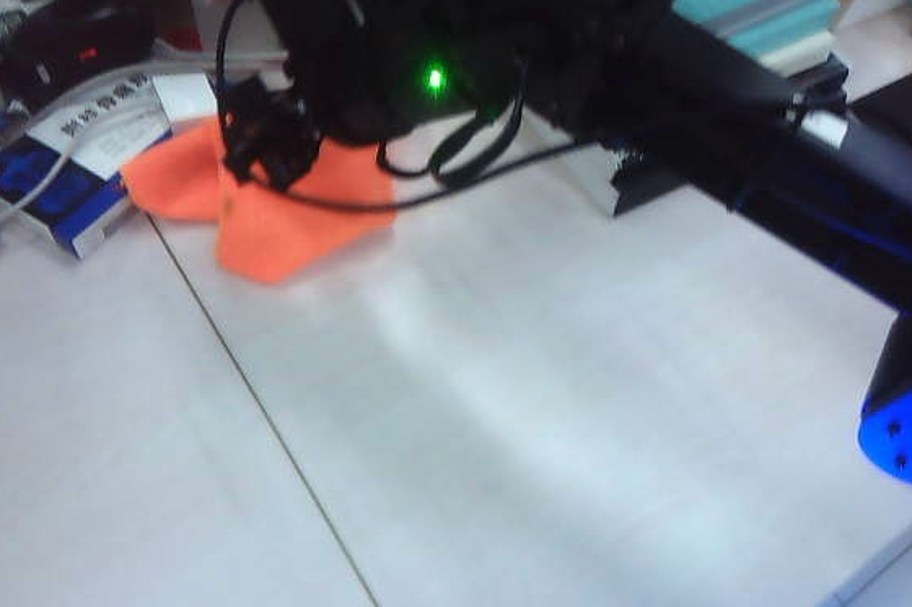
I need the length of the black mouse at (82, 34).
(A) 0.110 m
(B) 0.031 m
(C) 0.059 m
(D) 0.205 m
A
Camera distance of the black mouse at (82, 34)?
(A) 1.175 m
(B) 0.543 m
B
